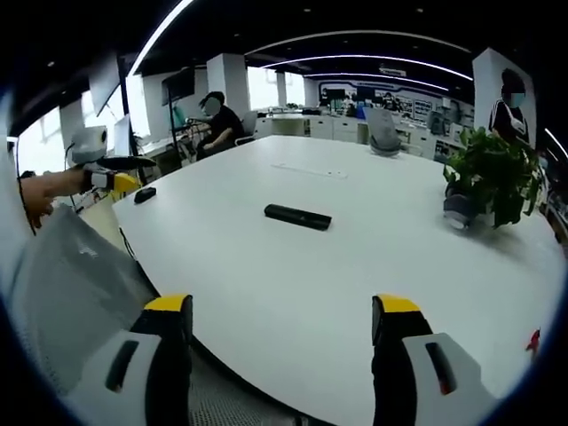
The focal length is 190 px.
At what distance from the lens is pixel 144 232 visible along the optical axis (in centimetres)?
40.6

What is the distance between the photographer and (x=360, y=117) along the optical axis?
2631 millimetres

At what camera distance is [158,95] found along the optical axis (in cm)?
297.8

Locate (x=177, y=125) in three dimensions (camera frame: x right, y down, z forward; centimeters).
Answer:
(-114.8, -97.1, 167.5)

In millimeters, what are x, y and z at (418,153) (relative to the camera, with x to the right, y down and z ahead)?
(1730, -765, 1819)

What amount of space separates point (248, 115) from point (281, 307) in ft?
8.200

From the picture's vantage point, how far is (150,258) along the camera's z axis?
323mm

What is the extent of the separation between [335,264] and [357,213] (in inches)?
6.63

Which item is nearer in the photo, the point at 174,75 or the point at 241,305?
the point at 241,305

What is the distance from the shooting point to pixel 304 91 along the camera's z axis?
5.324 meters

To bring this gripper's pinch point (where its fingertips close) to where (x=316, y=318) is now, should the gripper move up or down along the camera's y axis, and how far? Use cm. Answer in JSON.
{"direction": "down", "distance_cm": 8.6}

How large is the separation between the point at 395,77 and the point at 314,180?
221.70 inches

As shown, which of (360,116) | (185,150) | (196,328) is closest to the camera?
(196,328)

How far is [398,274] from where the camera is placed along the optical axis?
0.854 feet

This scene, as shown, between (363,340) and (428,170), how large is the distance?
0.815 m

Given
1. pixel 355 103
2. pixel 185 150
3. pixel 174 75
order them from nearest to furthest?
pixel 174 75 → pixel 185 150 → pixel 355 103

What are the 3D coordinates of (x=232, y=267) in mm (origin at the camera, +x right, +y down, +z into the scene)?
(-86, 94, 308)

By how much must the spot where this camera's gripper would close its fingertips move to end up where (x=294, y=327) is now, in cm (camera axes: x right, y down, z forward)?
(0.5, 9.4, 8.4)

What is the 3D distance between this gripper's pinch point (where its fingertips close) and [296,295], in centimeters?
14.3

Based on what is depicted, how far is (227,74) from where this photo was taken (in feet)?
10.233

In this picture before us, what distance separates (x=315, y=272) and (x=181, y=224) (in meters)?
0.342

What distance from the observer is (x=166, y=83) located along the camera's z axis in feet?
4.520

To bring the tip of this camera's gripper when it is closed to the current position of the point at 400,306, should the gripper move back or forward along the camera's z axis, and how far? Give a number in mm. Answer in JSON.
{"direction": "back", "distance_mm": 45}

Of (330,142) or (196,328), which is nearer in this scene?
(196,328)

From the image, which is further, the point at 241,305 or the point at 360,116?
the point at 360,116

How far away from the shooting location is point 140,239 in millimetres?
381

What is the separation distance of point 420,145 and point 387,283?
2414 millimetres
